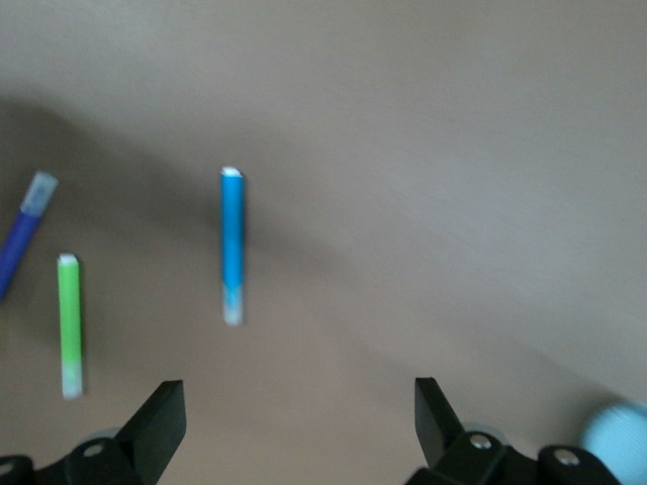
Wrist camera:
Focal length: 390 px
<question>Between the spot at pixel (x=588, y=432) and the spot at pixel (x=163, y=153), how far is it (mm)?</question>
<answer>450 mm</answer>
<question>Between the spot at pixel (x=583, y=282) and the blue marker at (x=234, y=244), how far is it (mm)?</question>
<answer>296 mm</answer>
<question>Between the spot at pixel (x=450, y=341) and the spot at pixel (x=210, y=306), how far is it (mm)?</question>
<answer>213 mm</answer>
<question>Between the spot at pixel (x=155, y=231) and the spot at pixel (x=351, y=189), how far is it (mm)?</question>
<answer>170 mm</answer>
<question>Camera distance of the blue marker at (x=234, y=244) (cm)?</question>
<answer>31.6 cm</answer>
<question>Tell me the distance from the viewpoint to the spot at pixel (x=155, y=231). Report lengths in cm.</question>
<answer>33.3 cm</answer>
